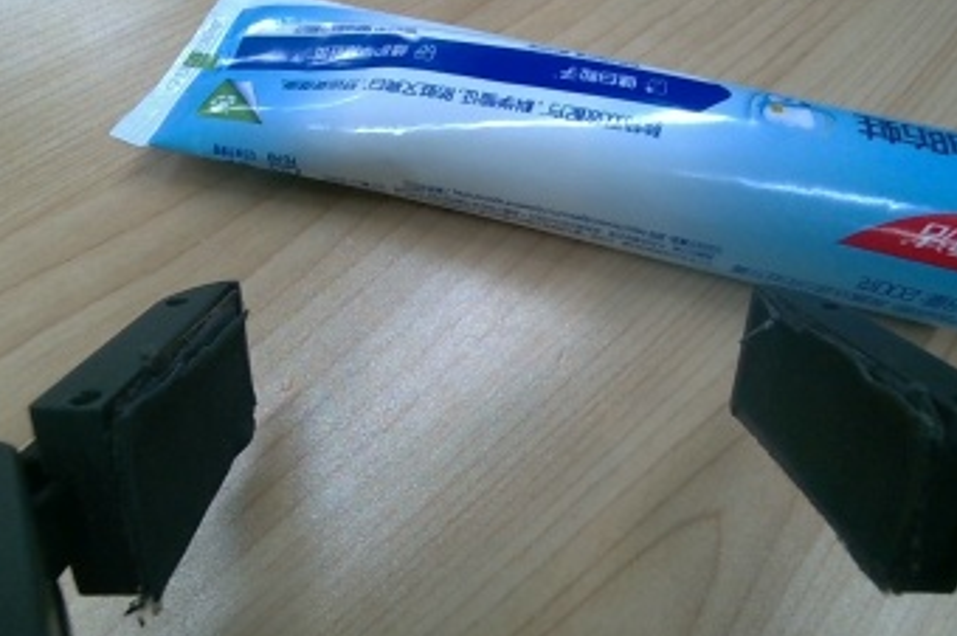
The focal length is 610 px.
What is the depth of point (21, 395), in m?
0.117
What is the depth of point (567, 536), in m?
0.114
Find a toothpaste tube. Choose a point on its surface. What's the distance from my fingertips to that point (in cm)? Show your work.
Where the fingertips would meet: pixel (510, 334), depth: about 11.2 cm
Toothpaste tube: pixel (876, 212), depth: about 11.2 cm
Ahead = object depth - fingertip depth = 11.2 - 11.2 = 0.0 cm
Right of the fingertips: about 6.8 cm
Down from the fingertips: about -2.3 cm
Total distance = sqrt(ahead^2 + right^2 + down^2) = sqrt(0.0^2 + 6.8^2 + (-2.3)^2) = 7.2 cm
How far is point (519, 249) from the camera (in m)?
0.140
